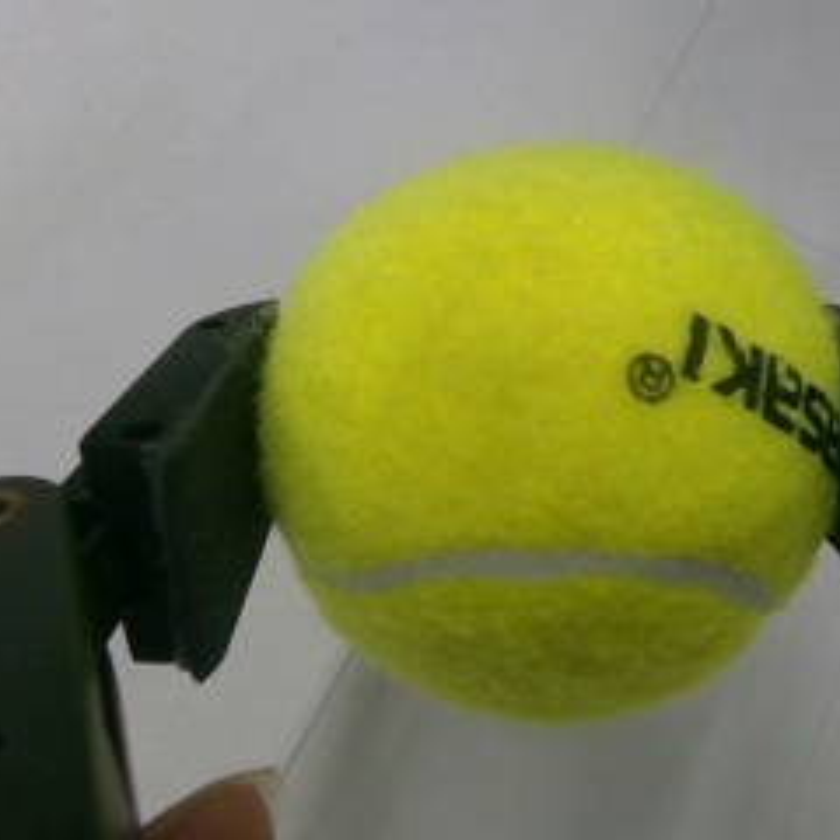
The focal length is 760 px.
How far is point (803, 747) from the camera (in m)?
0.15
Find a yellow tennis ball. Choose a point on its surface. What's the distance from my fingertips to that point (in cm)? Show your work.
Where the fingertips would meet: at (523, 387), depth: about 10.8 cm
Yellow tennis ball: at (554, 428), depth: about 7.6 cm
Forward = object depth - fingertip depth = 7.6 - 10.8 = -3.2 cm
Right of the fingertips: about 0.2 cm
Down from the fingertips: about 0.5 cm
Total distance = sqrt(forward^2 + right^2 + down^2) = sqrt((-3.2)^2 + 0.2^2 + 0.5^2) = 3.2 cm
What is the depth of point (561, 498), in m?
0.08
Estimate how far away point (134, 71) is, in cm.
19.5
